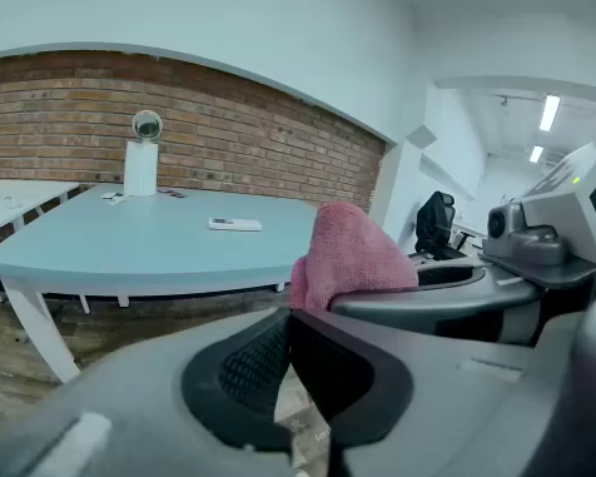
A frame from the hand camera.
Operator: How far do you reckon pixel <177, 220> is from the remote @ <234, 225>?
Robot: 17.3 cm
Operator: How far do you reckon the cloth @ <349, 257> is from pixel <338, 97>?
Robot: 130.1 cm
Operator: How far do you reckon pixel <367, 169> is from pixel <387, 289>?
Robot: 170.1 cm
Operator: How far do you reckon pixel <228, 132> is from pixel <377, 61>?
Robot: 128.2 cm
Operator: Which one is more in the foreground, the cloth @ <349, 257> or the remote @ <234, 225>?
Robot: the cloth
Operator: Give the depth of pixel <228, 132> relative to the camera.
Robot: 89.2 cm
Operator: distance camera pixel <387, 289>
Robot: 9.6 cm
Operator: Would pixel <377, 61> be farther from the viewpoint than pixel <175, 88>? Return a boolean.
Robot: true
